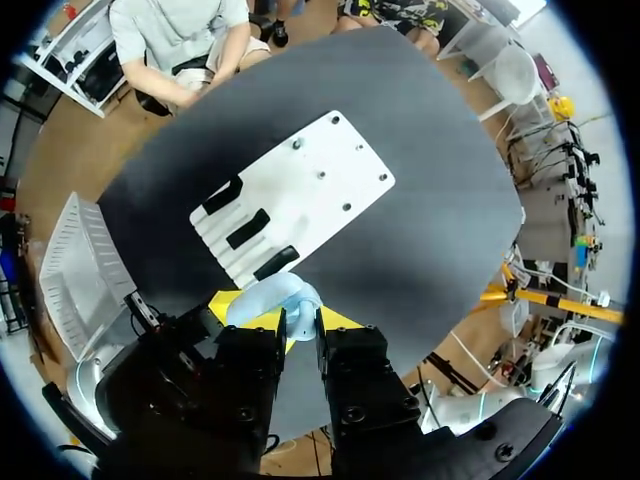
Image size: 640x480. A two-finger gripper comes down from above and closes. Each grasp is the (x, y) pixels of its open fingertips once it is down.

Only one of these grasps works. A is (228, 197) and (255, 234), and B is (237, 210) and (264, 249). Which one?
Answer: B

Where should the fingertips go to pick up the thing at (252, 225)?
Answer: [[241, 218], [259, 242]]

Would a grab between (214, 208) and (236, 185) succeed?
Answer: No

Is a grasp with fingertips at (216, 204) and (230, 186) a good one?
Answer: No

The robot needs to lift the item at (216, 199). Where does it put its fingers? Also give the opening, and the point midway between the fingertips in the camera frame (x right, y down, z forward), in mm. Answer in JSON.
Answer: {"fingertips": [[218, 187], [234, 209]], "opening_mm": 43, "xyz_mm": [-119, -52, 289]}

